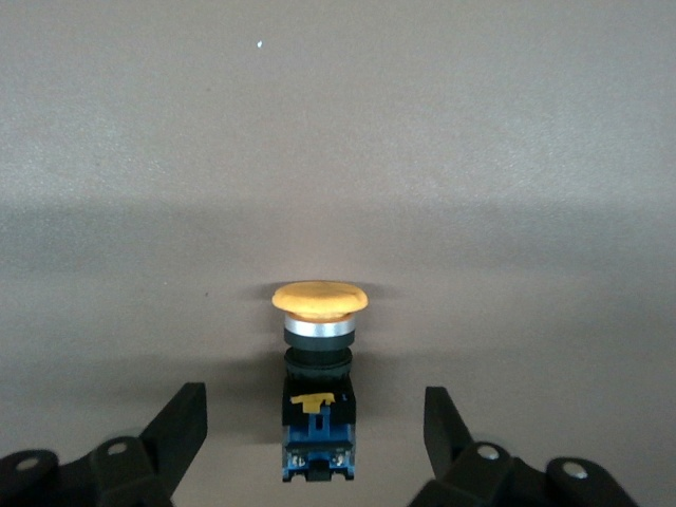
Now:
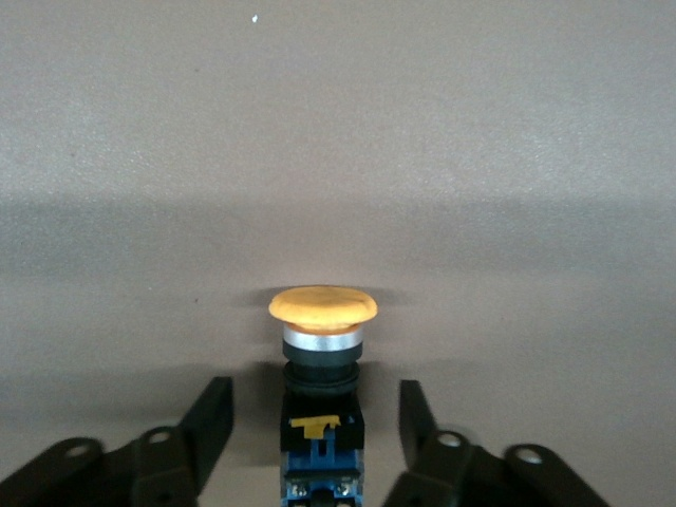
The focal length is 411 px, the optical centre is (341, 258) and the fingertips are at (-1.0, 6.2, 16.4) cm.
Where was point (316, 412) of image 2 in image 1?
[313, 390]
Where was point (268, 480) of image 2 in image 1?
[270, 455]
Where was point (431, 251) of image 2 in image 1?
[416, 250]
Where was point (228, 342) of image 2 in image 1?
[235, 332]
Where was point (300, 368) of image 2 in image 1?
[299, 352]
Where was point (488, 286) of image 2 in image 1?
[468, 282]
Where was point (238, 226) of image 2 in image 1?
[244, 228]
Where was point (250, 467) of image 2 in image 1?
[254, 445]
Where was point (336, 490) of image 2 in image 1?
[331, 461]
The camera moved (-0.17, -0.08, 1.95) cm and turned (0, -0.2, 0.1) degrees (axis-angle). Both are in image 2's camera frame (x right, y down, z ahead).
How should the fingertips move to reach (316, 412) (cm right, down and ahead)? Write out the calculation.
Match in image 1: (313, 390)
Lens distortion: small
Without the rotation = (313, 390) rotated by (0, 0.2, -0.1) degrees = (315, 390)
Parallax in y = 390 - 412 = -22 px
Pixels from centre = 390 - 258 = 132 px
Depth = (focal length * move down - pixels from centre * move ahead) / parallax = (411 * (-0.08) - 132 * 1.95) / (-22) = (-32.88 - 257.4) / (-22) = -290.28 / (-22) = 13.2 cm
Right of the camera = (x - centre x) * depth / focal length = (316 - 341) * 13.2 / 411 = -0.8 cm
Down from the camera = (y - centre y) * depth / focal length = (412 - 258) * 13.2 / 411 = 4.9 cm
From the fingertips = (right, down, depth) - fingertips = (-0.8, 4.9, 13.2) - (-1.0, 6.2, 16.4) = (0.2, -1.3, -3.2) cm
Would closing now pinch that exact spot? maybe
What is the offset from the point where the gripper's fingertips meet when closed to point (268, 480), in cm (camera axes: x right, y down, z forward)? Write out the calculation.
Match in image 1: (270, 455)
Lens distortion: small
Without the rotation = (270, 455) rotated by (0, 0.2, -0.1) degrees = (272, 455)
Parallax in y = 455 - 480 = -25 px
Pixels from centre = 455 - 258 = 197 px
Depth = (focal length * move down - pixels from centre * move ahead) / parallax = (411 * (-0.08) - 197 * 1.95) / (-25) = (-32.88 - 384.15) / (-25) = -417.03 / (-25) = 16.7 cm
Right of the camera = (x - centre x) * depth / focal length = (268 - 341) * 16.7 / 411 = -3.0 cm
Down from the camera = (y - centre y) * depth / focal length = (480 - 258) * 16.7 / 411 = 9.0 cm
From the fingertips = (right, down, depth) - fingertips = (-3.0, 9.0, 16.7) - (-1.0, 6.2, 16.4) = (-2.0, 2.8, 0.3) cm
Would closing now pinch that exact spot? no
